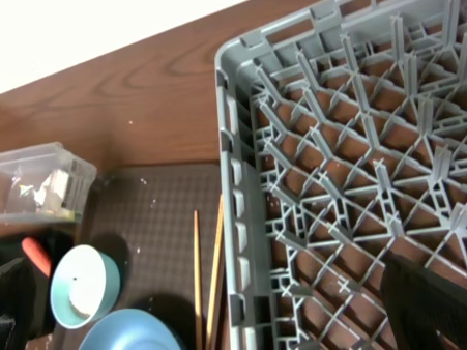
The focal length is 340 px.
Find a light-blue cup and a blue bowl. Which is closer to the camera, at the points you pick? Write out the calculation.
Light-blue cup: at (84, 263), depth ≈ 55.4 cm
Blue bowl: at (129, 329), depth ≈ 47.6 cm
Depths: 47.6 < 55.4
Closer to the camera: blue bowl
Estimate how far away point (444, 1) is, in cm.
39.0
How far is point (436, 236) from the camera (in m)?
0.339
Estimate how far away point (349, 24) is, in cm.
42.4
